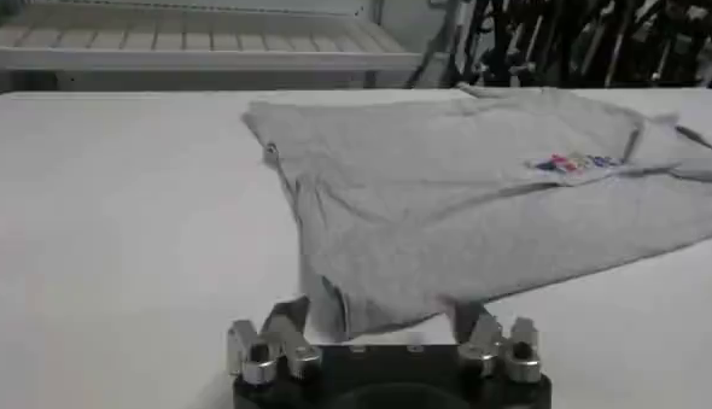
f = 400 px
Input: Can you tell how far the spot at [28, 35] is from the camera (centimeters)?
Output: Roughly 78.1 cm
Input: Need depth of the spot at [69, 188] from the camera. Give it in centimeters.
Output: Roughly 32.3 cm
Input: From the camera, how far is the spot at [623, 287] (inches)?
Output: Roughly 11.4 in
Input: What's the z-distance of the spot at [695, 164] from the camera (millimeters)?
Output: Roughly 460 mm
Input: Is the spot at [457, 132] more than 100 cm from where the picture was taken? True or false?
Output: False
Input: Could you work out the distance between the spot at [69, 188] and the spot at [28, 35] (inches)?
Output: Roughly 27.5 in
